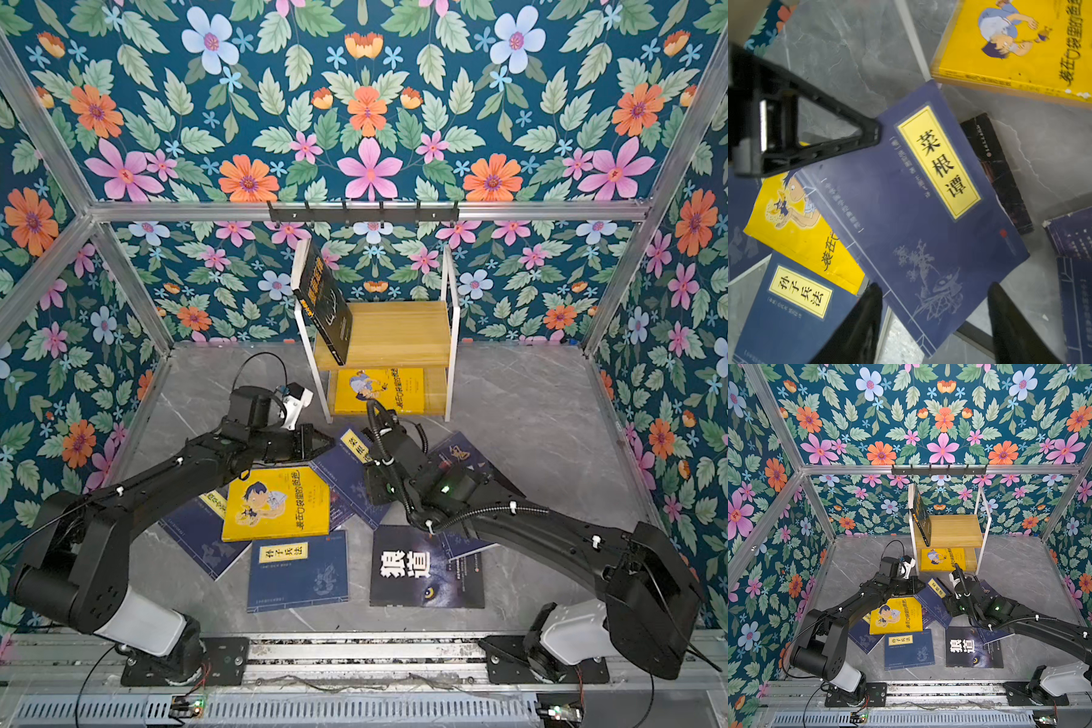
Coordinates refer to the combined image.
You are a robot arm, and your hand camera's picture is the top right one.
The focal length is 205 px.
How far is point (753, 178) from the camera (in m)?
0.12
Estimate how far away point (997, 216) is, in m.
0.19
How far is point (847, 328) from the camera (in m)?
0.07
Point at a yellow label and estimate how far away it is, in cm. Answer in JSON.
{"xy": [940, 163], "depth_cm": 17.5}
